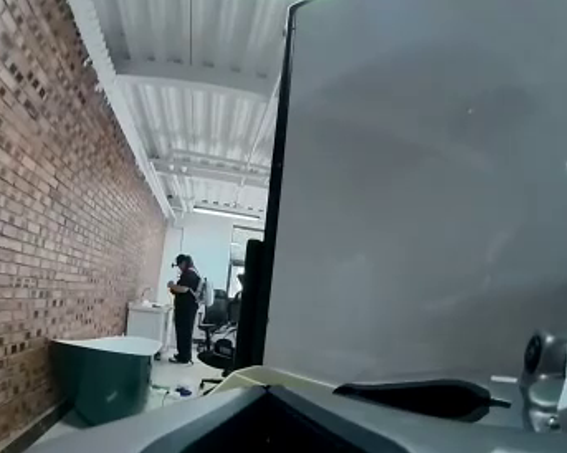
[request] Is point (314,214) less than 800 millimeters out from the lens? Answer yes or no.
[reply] yes
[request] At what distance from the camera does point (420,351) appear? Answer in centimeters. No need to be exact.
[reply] 21 centimeters, roughly.
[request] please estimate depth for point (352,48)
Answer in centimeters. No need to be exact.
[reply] 37 centimeters from the camera.
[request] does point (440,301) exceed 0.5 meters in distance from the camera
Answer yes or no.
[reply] no
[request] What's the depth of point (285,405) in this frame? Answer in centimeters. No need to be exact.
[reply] It's about 8 centimeters away.
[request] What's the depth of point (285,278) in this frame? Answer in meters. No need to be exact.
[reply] Depth: 0.31 meters.
